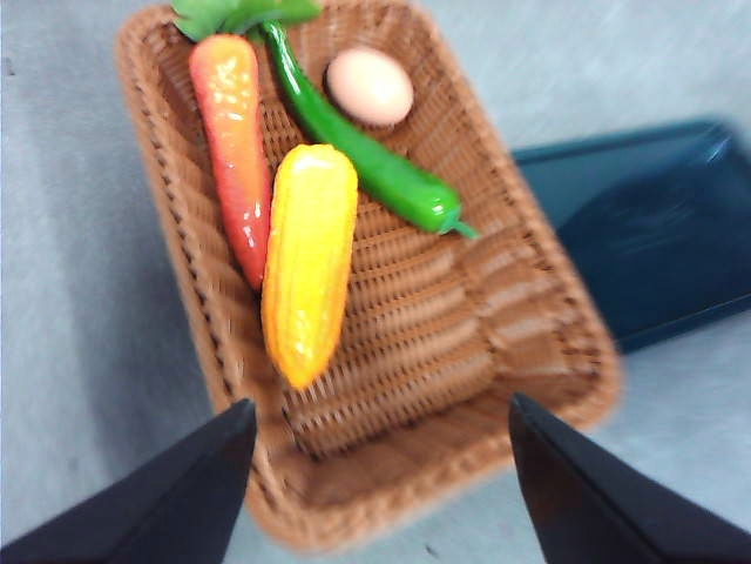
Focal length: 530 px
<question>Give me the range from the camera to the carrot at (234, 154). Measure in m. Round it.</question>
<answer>0.29 m</answer>
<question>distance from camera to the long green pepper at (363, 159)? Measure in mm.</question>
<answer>334 mm</answer>
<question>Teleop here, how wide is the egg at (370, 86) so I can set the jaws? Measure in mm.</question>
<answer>61 mm</answer>
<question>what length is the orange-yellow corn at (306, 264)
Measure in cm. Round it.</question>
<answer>13 cm</answer>
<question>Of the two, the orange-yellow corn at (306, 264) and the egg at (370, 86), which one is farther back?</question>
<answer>the egg</answer>
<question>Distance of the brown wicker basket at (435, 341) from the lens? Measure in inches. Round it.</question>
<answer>13 in</answer>
